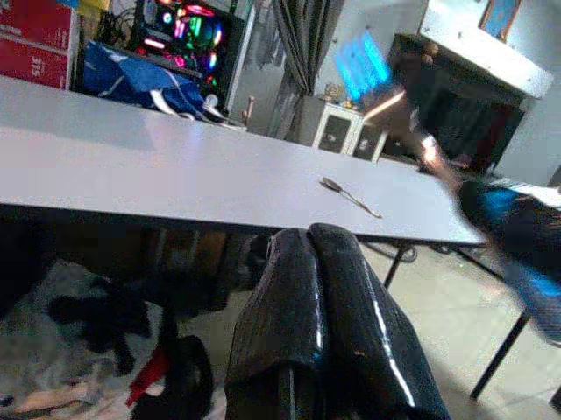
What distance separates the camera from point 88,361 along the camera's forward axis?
65.8 cm

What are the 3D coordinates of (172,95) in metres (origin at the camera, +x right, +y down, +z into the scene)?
(-0.330, -0.338, 1.036)

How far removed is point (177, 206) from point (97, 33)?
108.9cm

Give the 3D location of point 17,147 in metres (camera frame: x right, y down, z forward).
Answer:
(-0.339, -0.082, 0.448)

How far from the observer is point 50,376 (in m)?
0.606

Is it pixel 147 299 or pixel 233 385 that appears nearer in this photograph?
pixel 233 385

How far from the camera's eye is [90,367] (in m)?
0.652

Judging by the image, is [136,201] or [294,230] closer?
[294,230]

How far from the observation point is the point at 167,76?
1023 millimetres

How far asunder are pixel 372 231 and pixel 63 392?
0.585 meters

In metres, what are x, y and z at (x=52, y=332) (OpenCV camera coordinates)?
(-0.447, 0.233, 0.679)

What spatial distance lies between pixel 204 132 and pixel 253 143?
0.126 meters

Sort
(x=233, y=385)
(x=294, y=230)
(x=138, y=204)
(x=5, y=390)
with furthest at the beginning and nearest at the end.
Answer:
(x=5, y=390)
(x=138, y=204)
(x=294, y=230)
(x=233, y=385)

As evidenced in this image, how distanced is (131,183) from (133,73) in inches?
25.13

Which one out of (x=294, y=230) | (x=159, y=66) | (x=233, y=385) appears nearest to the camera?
(x=233, y=385)

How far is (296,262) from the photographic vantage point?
0.242ft

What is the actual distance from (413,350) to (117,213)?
37.8 cm

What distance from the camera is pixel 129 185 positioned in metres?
0.447

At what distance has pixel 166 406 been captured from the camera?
0.722m

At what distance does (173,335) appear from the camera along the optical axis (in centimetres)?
88.2

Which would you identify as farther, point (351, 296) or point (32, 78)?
point (32, 78)

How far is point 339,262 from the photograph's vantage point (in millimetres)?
75

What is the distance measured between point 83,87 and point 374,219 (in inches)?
32.95
